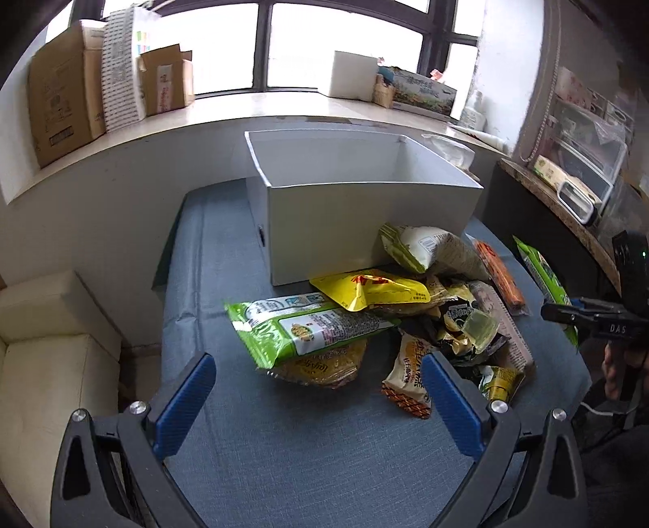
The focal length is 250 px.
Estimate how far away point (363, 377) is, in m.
0.215
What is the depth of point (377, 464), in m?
0.160
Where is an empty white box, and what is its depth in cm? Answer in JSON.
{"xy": [365, 203], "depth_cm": 23.0}
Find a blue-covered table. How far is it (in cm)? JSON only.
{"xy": [304, 455], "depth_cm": 16.3}
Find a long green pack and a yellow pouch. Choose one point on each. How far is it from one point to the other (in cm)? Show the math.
Long green pack: pixel (299, 329), depth: about 18.0 cm
Yellow pouch: pixel (369, 291), depth: about 19.2 cm
Difference across the image: about 6.0 cm
Depth difference = 19.2 - 18.0 = 1.2 cm
Straight-line distance = sqrt(difference across the image^2 + depth difference^2) = sqrt(6.0^2 + 1.2^2) = 6.1 cm
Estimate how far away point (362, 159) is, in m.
0.405
